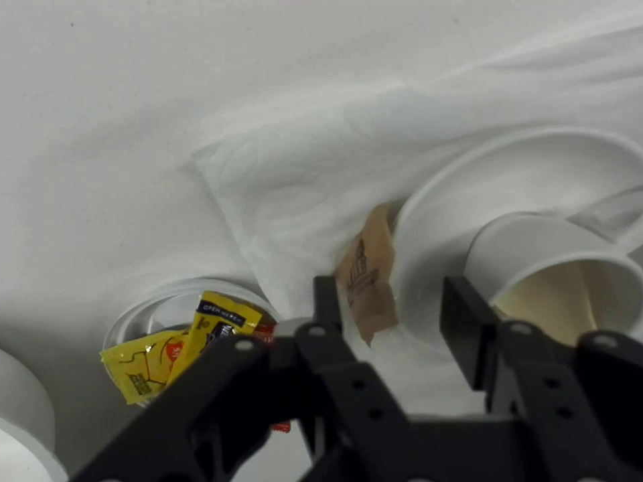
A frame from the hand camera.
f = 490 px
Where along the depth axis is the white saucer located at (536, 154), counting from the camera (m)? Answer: 0.187 m
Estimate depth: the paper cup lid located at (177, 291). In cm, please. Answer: 22.8 cm
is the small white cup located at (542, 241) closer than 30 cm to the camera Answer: Yes
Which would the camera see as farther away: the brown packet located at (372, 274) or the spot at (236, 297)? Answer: The spot at (236, 297)
